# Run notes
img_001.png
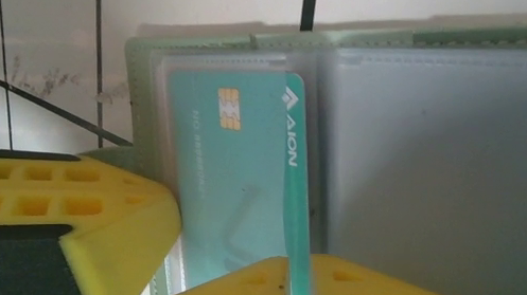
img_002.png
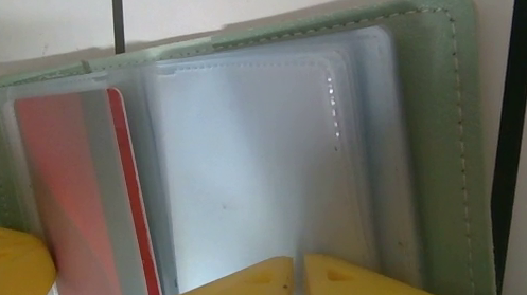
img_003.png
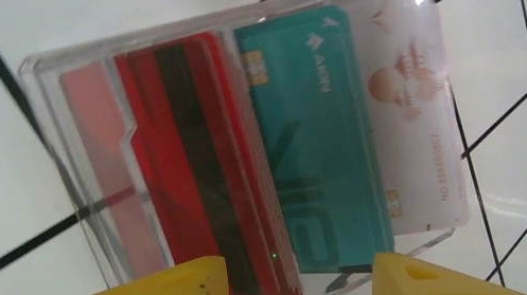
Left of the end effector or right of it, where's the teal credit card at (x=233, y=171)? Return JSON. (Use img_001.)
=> {"result": "left"}
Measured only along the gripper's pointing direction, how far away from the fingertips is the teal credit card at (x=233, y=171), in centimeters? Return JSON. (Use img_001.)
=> {"result_cm": 3.3}
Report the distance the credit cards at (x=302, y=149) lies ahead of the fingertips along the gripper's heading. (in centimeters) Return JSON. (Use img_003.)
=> {"result_cm": 5.1}
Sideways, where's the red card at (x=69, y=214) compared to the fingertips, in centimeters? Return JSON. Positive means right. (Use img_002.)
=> {"right_cm": -7.1}
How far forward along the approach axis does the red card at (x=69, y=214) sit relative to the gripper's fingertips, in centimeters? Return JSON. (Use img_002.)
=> {"result_cm": 3.4}
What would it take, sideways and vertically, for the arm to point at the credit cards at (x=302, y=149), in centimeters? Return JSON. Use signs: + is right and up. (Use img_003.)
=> {"right_cm": 0.1, "up_cm": 0.3}
